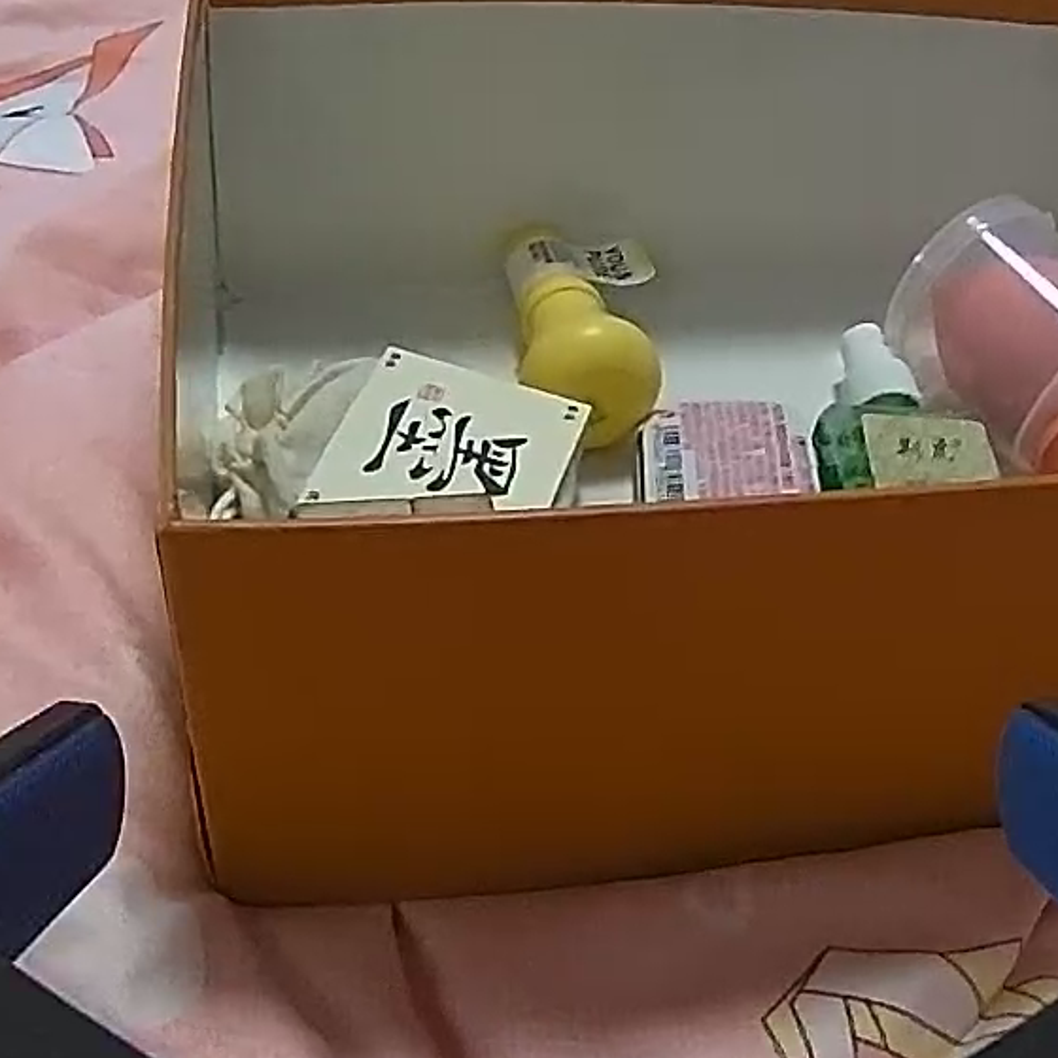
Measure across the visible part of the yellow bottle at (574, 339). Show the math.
True size ≈ 3.5 cm
Edges: (517, 345), (647, 332)
Apparent size = sqrt((647 - 517)^2 + (345 - 332)^2) = 131 px
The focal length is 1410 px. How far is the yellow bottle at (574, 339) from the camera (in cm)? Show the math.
Distance = focal length * true size / apparent size = 1410 * 3.5 / 131 = 37.7 cm
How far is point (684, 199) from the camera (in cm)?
44.0
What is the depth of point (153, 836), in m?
0.259
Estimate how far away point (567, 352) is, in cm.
37.4
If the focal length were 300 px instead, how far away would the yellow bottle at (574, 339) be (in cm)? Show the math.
Distance = focal length * true size / apparent size = 300 * 3.5 / 131 = 8.0 cm
